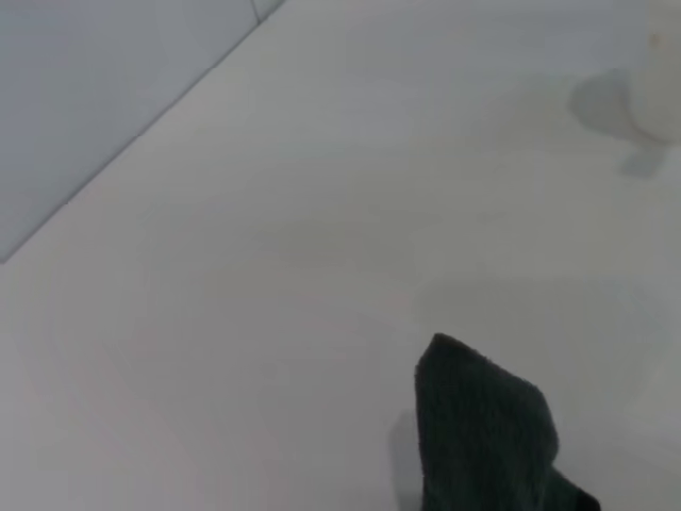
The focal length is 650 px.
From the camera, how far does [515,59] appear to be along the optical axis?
0.439 m

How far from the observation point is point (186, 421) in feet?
0.941

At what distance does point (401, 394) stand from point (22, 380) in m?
0.185

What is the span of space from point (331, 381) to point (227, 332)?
0.062 m

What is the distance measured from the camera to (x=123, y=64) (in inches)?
16.54

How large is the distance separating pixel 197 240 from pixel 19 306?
0.101 meters

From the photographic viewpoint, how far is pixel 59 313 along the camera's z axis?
34.6cm

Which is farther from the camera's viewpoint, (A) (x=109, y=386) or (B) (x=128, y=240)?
(B) (x=128, y=240)

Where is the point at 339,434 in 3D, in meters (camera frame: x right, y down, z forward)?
(0.003, 0.074, 0.270)

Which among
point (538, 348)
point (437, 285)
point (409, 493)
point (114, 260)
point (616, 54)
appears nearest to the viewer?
point (409, 493)

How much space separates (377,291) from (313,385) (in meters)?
0.060

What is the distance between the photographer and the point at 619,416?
0.838 ft

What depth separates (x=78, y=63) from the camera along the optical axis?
39.1 cm

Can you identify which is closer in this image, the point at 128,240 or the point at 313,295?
the point at 313,295

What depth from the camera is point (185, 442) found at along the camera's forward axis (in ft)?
0.917

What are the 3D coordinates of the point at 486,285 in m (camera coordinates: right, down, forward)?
(0.074, 0.013, 0.311)

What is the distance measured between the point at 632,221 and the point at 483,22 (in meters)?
0.222

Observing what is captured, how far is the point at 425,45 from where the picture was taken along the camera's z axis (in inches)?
18.55

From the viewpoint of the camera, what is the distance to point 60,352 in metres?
0.327

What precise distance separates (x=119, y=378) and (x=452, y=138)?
0.761 feet

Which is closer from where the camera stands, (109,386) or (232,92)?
(109,386)

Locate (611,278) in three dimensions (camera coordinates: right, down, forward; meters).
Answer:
(0.128, 0.009, 0.302)

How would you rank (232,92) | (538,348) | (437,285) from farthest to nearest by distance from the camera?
(232,92)
(437,285)
(538,348)
